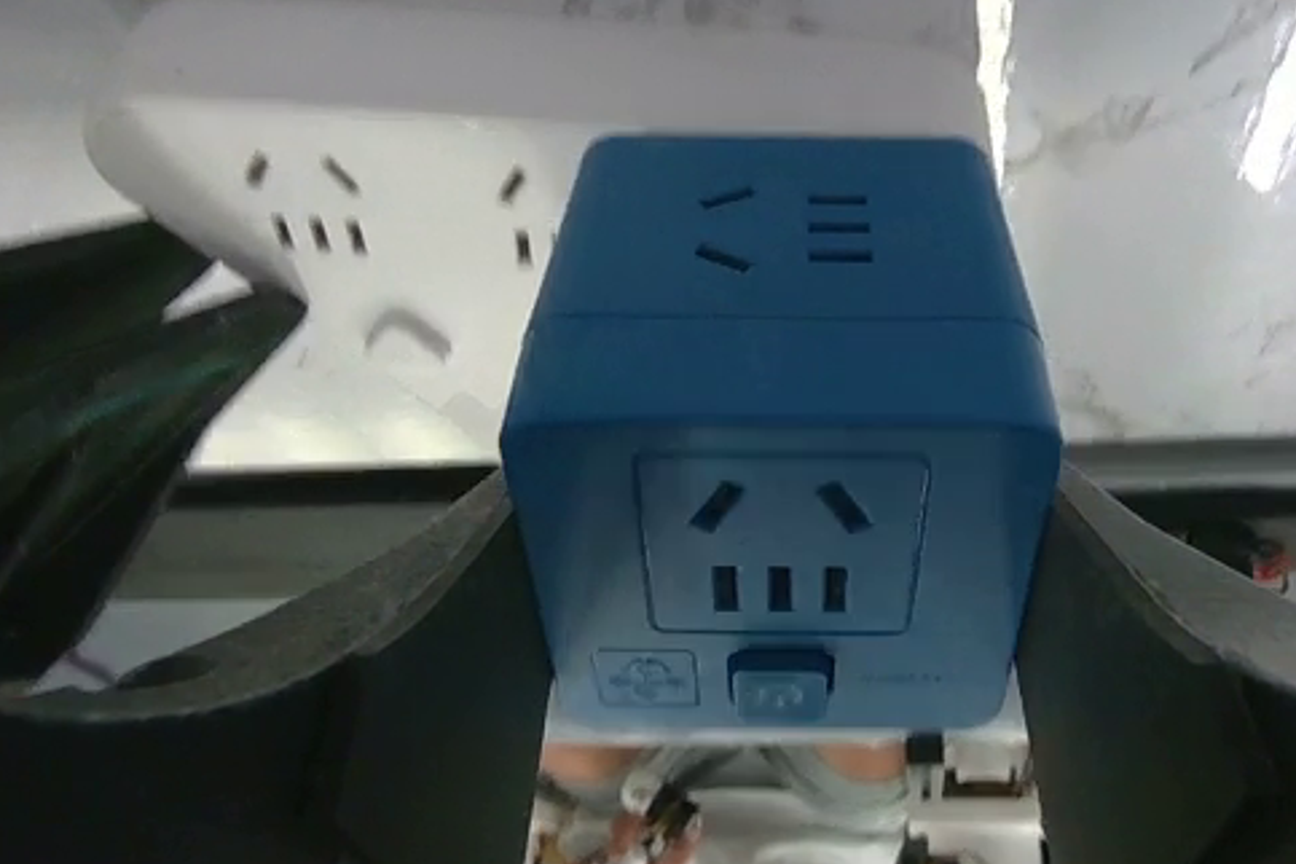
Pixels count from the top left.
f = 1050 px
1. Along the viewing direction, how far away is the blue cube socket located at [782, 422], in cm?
10.5 centimetres
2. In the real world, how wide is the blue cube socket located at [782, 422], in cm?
5.7 centimetres
